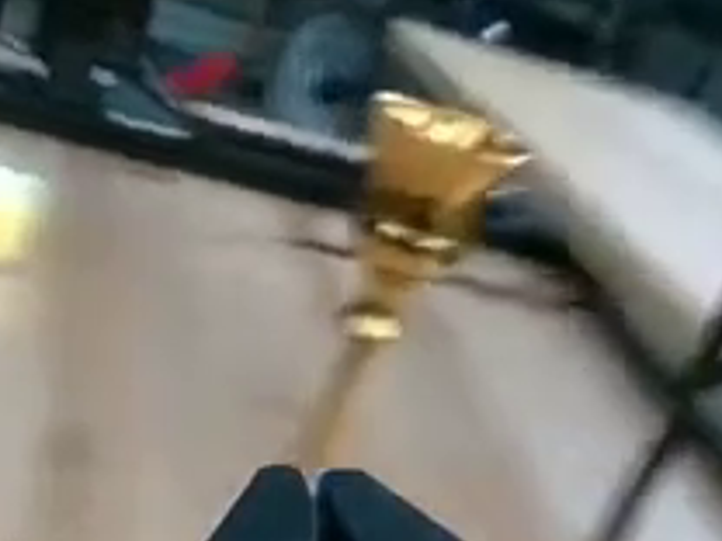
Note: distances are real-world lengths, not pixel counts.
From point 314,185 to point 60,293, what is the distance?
294 mm

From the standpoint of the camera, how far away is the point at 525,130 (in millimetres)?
482

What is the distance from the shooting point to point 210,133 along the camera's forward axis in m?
0.79

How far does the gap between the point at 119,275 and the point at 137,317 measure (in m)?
0.04

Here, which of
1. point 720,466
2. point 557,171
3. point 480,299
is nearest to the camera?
point 557,171

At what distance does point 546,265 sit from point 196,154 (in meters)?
0.27

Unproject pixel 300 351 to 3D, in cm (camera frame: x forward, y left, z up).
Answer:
(56.5, 3.2, -4.1)

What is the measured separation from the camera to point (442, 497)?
48.6 centimetres

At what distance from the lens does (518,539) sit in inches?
18.76

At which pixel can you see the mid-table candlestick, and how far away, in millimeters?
(428,189), 222 millimeters

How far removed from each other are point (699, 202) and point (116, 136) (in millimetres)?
400

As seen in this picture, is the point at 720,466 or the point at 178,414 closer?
the point at 178,414

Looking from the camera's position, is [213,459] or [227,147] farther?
[227,147]

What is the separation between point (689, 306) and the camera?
334mm

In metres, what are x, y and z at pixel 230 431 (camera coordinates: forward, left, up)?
(0.468, 0.055, -0.068)

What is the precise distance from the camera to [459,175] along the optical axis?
0.22 meters

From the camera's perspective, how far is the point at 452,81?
0.55 metres

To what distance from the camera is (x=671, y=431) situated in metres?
0.32
